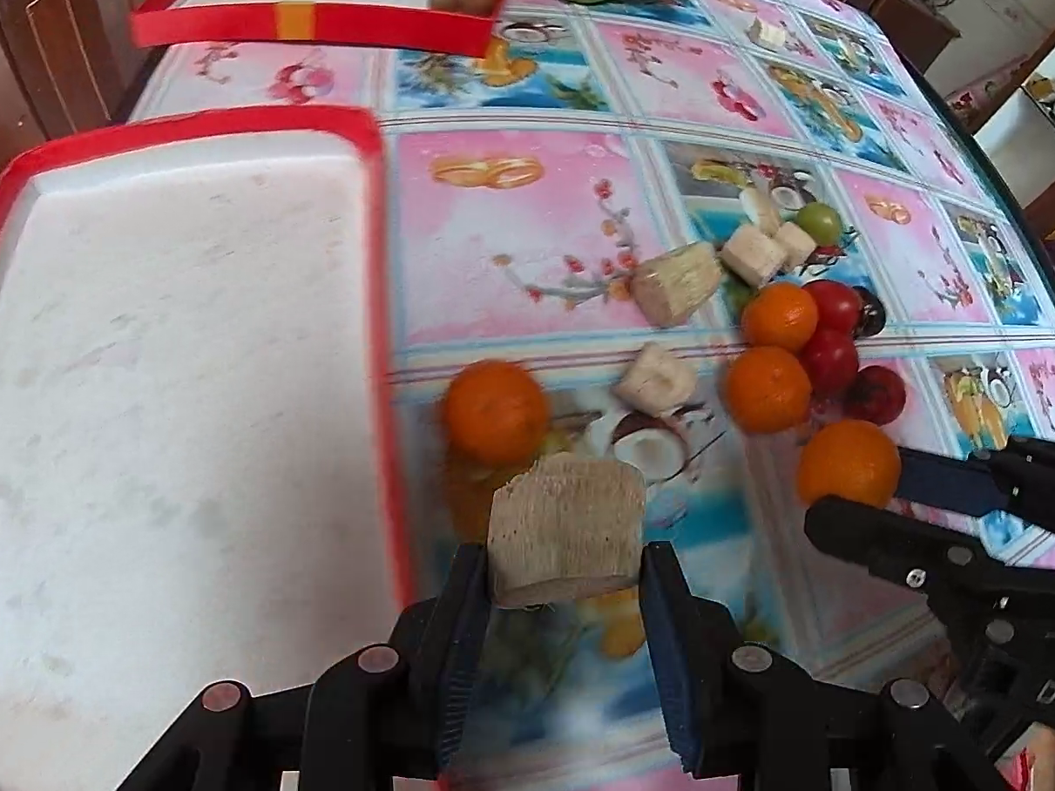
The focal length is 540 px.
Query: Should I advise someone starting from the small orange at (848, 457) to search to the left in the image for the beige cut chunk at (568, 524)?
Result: Yes.
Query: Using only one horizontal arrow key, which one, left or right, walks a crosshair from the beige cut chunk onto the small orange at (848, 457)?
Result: Right.
